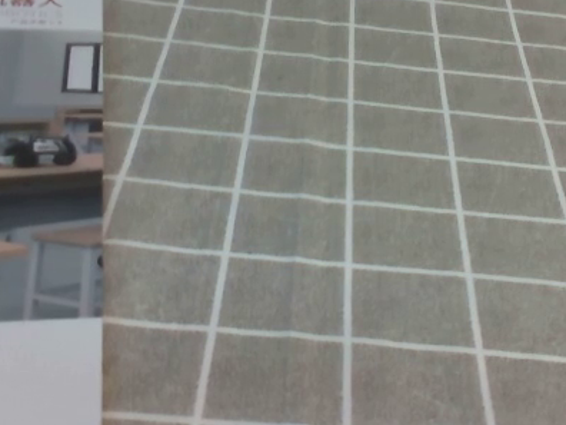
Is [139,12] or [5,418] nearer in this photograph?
[5,418]

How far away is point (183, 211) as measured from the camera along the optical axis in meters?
0.370

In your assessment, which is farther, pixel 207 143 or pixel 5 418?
pixel 207 143

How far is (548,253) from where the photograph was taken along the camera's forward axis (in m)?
0.367

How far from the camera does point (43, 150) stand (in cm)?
37.9

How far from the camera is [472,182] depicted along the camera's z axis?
40.1cm

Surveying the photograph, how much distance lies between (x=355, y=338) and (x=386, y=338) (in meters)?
0.012

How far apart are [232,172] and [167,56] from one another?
10.2 centimetres

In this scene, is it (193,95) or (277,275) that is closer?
(277,275)

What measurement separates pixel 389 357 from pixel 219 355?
0.062 m

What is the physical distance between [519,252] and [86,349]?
0.182 meters

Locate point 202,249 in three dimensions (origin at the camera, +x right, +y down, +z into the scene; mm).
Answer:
(-32, 15, 353)

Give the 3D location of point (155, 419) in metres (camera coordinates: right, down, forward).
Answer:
(-0.042, 0.068, 0.290)

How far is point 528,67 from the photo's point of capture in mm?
486

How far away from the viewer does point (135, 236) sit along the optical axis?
0.355m

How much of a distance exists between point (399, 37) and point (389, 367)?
9.70 inches

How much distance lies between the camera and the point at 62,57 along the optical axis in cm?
43.5

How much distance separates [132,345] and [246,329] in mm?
41

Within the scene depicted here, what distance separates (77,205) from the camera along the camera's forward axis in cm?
35.7

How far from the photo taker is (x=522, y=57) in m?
0.494

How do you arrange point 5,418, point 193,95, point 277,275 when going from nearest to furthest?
1. point 5,418
2. point 277,275
3. point 193,95

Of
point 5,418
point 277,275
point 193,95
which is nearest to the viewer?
point 5,418

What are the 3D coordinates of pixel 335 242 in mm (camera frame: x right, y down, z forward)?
(22, 13, 362)
